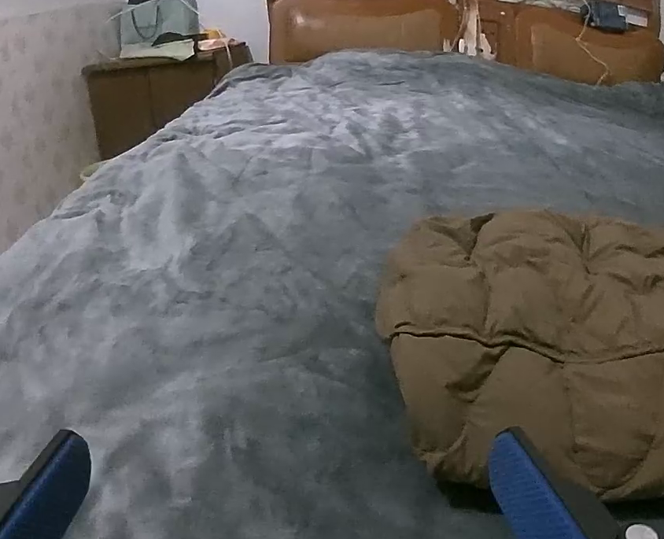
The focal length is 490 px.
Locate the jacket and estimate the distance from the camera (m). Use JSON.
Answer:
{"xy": [633, 348], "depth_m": 0.288}

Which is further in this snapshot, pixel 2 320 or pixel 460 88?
pixel 460 88

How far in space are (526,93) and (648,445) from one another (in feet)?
4.624

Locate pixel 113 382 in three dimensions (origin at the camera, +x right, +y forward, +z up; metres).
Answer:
(-0.176, 0.362, -0.090)

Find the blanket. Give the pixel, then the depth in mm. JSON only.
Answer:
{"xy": [208, 309], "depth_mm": 450}

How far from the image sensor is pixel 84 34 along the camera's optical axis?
1688 mm

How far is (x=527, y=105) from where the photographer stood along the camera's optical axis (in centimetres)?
130.3

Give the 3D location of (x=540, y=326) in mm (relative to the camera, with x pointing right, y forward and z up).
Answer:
(145, 317, -37)

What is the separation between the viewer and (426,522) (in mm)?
269

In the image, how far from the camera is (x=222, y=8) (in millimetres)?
1943

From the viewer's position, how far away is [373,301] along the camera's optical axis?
46.9cm

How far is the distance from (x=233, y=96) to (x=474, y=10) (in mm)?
1118

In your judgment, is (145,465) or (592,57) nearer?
(145,465)

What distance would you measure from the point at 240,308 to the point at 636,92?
5.795ft

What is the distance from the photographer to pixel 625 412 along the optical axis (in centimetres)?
26.1

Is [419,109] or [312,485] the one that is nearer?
[312,485]

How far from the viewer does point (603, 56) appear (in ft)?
5.459

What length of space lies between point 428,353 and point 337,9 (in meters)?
1.890

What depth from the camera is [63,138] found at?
166.1 cm
